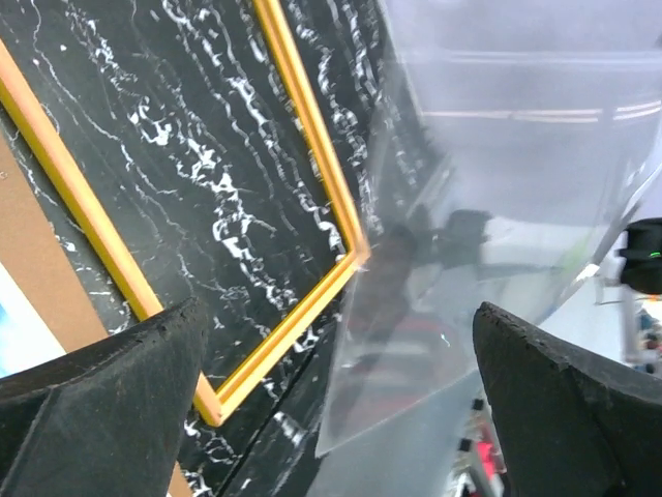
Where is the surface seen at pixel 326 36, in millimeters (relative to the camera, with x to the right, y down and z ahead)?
(-6, -308, 653)

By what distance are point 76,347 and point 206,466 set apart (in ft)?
0.613

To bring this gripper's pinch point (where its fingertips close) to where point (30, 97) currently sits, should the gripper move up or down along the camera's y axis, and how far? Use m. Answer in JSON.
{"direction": "up", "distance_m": 0.131}

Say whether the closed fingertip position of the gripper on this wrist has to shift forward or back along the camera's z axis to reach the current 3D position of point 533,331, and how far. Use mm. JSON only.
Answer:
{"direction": "back", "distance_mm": 39}

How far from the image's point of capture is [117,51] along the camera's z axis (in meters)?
0.406

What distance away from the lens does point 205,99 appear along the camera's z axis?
478 mm

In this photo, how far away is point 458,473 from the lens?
0.942 m

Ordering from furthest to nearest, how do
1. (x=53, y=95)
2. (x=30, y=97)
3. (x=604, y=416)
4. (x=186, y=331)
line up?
(x=53, y=95), (x=30, y=97), (x=186, y=331), (x=604, y=416)

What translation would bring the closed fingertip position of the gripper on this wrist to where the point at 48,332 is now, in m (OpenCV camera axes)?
(-0.219, 0.045, 0.196)

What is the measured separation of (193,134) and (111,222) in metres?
0.136

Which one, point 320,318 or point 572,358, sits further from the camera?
point 320,318

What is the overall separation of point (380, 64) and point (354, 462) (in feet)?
2.102

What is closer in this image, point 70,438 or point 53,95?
point 70,438

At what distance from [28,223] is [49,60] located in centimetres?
13.3

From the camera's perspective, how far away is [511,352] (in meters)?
0.112

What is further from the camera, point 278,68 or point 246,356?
point 278,68

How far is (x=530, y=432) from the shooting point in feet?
0.330

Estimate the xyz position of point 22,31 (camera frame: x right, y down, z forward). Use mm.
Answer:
(-236, -166, 348)

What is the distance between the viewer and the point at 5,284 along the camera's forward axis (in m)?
0.326

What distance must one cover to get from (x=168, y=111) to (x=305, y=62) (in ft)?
0.794

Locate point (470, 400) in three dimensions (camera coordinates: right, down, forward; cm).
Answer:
(32.0, 34.8, 100.9)

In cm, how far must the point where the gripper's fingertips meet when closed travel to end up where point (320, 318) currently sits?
46.3

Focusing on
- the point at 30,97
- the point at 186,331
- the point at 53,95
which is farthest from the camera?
the point at 53,95

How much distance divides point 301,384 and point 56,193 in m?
0.353

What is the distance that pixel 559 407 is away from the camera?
8.7cm

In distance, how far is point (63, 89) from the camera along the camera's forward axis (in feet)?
1.211

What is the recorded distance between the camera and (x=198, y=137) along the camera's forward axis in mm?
469
